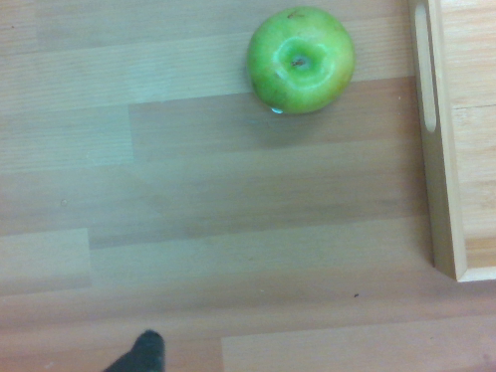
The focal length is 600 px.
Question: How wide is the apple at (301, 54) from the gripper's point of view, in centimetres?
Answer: Best guess: 6.4 centimetres.

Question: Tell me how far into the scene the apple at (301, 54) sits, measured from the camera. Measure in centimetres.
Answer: Roughly 36.1 centimetres from the viewpoint.

